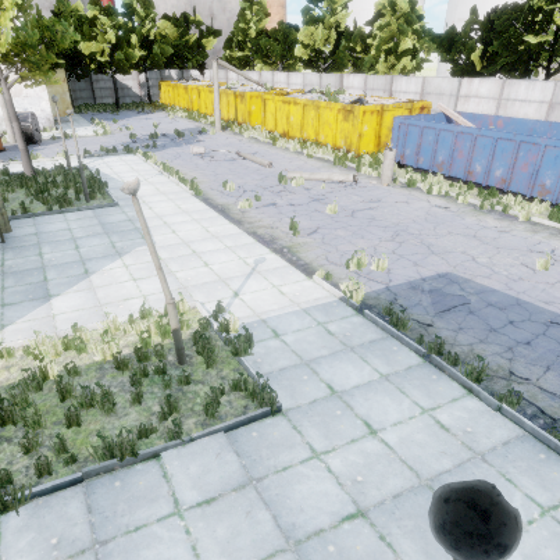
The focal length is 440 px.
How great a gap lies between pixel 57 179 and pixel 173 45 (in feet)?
147

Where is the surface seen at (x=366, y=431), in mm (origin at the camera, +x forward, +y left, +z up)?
(6509, -1274, -2277)

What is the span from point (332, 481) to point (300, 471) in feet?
1.44

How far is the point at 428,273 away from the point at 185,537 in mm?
9000

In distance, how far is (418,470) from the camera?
19.3 ft

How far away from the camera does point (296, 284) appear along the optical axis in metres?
11.0

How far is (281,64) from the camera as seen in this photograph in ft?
170

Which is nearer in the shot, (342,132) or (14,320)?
(14,320)

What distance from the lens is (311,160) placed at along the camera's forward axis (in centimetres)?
2515

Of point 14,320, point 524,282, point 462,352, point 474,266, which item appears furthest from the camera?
point 474,266

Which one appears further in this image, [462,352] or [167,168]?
[167,168]

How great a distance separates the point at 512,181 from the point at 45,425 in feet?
59.5

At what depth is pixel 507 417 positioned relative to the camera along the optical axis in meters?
6.83

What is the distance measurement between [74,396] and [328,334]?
4.84 m

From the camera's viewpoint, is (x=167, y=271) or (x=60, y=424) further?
(x=167, y=271)

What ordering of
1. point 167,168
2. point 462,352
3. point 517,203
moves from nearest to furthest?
point 462,352, point 517,203, point 167,168

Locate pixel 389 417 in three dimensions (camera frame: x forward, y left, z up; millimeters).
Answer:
(6795, -1686, -2150)

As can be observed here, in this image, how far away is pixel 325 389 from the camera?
290 inches

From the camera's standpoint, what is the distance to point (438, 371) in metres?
7.89

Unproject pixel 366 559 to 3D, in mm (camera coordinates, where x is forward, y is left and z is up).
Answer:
(4711, -952, -3106)

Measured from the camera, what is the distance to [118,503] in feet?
17.2

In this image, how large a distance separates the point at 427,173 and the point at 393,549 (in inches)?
694

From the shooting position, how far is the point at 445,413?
6.91 meters
